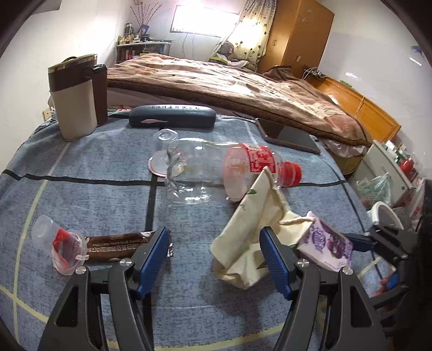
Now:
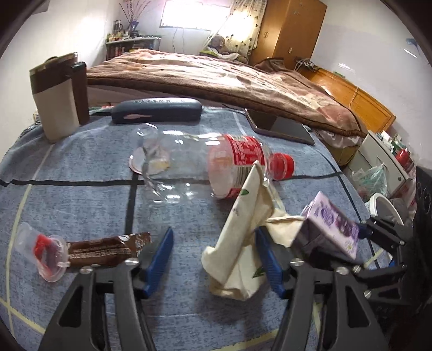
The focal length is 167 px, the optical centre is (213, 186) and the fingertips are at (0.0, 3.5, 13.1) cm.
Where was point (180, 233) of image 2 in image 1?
[198, 231]
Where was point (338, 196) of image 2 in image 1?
[341, 203]
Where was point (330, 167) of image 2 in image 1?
[335, 176]
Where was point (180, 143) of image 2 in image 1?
[198, 149]
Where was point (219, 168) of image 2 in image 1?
[233, 174]
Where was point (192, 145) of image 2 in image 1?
[208, 151]
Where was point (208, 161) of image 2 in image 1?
[223, 167]
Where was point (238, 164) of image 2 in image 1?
[252, 171]
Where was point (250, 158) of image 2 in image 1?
[264, 165]
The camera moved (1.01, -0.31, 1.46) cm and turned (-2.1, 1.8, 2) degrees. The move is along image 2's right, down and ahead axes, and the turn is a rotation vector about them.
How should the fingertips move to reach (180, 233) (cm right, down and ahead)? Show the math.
Match in image 1: (198, 231)
Lens distortion: small
With the camera's turn undone = (198, 231) rotated by (2.1, -1.8, -2) degrees = (194, 225)
Disparity in x = 194 - 180 = 14 px
Pixels from centre = 194 - 213 = -19 px
Depth = (focal length * move right - pixels from centre * move ahead) / disparity = (167 * 1.01 - (-19) * 1.46) / 14 = (168.67 - (-27.74)) / 14 = 196.41 / 14 = 14.0 cm
Right of the camera ≈ -2.9 cm
Down from the camera ≈ 4.2 cm
From the fingertips = (right, down, depth) - fingertips = (-2.9, 4.2, 14.0) - (0.0, 3.5, 13.1) = (-2.9, 0.7, 0.9) cm
Is that point where the fingertips would close? maybe
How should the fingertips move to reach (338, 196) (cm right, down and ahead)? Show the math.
Match in image 1: (341, 203)
Lens distortion: too large to triangulate
Depth by eye ≈ 20.9 cm
Right of the camera ≈ 19.7 cm
Down from the camera ≈ 1.6 cm
From the fingertips = (right, down, depth) - fingertips = (19.7, 1.6, 20.9) - (0.0, 3.5, 13.1) = (19.7, -1.9, 7.8) cm
Is that point where the fingertips would close? no
